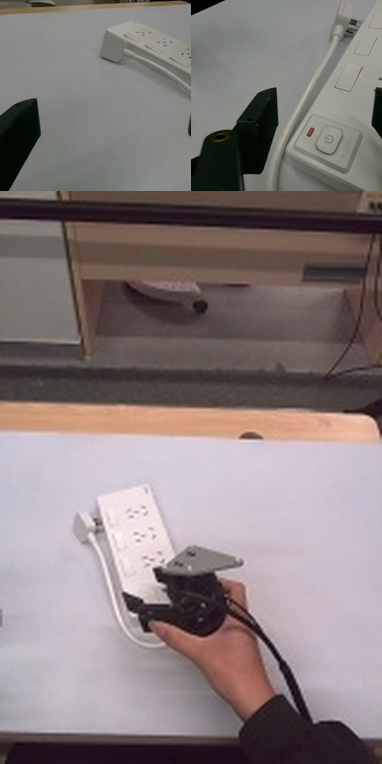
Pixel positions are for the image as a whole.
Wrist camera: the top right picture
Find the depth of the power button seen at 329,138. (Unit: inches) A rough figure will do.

5

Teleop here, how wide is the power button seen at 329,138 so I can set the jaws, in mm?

13

